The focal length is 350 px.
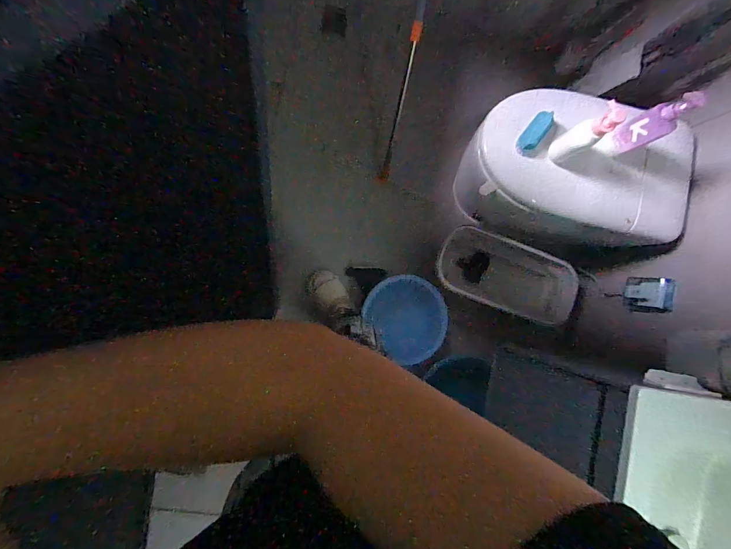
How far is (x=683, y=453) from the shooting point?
32.54 inches

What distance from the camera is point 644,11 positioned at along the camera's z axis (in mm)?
1113

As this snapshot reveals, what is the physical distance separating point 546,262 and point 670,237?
1.229 feet

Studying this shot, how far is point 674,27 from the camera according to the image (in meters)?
1.065

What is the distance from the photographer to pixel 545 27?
138.7 cm

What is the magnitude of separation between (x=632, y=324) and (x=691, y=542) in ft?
2.104

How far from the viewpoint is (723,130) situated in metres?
1.047

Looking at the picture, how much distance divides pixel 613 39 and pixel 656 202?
61.7cm

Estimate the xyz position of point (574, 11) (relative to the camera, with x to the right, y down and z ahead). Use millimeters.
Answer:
(794, -982, 1288)

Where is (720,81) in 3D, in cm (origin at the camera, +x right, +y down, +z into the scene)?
(111.2, -59.8, 106.5)

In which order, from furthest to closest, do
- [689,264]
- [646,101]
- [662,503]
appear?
1. [646,101]
2. [689,264]
3. [662,503]

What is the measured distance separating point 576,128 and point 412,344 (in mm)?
845

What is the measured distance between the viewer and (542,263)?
1366 mm

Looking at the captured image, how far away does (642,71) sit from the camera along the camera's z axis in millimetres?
1179

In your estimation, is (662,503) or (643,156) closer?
(662,503)

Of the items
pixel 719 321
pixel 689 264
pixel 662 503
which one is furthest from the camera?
pixel 689 264

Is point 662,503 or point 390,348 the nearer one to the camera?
point 662,503

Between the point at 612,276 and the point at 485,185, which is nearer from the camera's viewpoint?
the point at 485,185

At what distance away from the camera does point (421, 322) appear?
4.258ft

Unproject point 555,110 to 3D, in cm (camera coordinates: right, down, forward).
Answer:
(54.5, -46.1, 97.4)

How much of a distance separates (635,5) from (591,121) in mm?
639

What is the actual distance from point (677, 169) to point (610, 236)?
0.275 meters

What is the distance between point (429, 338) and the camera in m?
1.297
